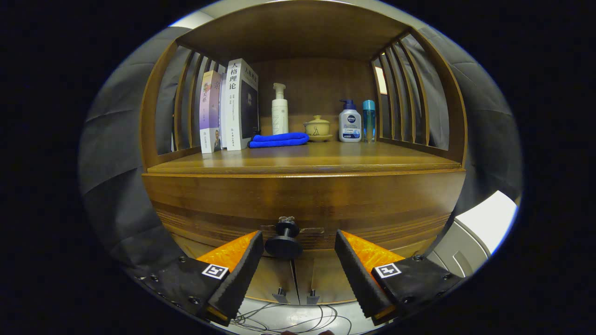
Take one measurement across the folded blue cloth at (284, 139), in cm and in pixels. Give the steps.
Real size ≈ 13.6 cm
Edges: (250, 142), (309, 138)
Size in pixels = √((309 - 250)² + (142 - 138)²) = 59 px
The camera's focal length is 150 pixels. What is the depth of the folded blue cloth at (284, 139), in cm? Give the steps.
Depth = focal length · real size / size in pixels = 150 · 13.6 / 59 = 34.6 cm
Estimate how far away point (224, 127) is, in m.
0.324
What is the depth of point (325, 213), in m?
0.164
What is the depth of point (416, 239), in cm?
18.1
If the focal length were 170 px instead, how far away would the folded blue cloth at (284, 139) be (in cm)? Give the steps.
Depth = focal length · real size / size in pixels = 170 · 13.6 / 59 = 39.2 cm
